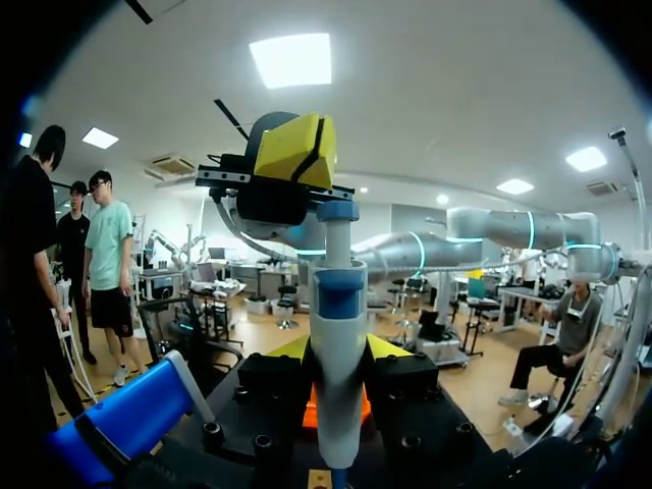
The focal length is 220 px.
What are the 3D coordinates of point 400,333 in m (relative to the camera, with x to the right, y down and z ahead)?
(0.997, 1.216, 3.088)

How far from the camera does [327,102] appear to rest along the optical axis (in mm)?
1758

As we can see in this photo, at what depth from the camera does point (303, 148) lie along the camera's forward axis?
0.268ft

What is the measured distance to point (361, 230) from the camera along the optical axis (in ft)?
17.340

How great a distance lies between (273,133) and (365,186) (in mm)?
4382

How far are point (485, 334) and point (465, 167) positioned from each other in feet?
9.009

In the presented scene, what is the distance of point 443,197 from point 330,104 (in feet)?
11.466

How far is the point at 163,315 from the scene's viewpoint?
2099mm

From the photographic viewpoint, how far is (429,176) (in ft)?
11.587

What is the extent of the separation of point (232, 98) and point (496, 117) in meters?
2.677

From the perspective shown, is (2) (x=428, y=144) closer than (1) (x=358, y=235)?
Yes

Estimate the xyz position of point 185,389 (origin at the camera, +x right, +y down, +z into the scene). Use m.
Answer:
(-0.187, 0.168, 0.181)

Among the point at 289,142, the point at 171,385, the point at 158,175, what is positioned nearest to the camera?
the point at 289,142

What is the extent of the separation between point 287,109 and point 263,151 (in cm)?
233.7

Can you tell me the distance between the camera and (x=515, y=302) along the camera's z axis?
322.5 cm

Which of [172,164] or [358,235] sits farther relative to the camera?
[358,235]

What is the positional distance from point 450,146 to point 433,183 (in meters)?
1.442

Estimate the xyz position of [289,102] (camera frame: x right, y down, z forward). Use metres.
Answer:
(-0.464, -1.527, 1.735)

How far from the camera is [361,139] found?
251.5cm

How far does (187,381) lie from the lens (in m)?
0.190

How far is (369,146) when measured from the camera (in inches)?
106.30

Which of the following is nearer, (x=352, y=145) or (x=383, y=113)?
(x=383, y=113)

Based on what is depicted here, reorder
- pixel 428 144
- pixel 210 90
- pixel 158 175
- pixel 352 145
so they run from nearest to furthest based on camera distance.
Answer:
pixel 210 90 → pixel 428 144 → pixel 352 145 → pixel 158 175
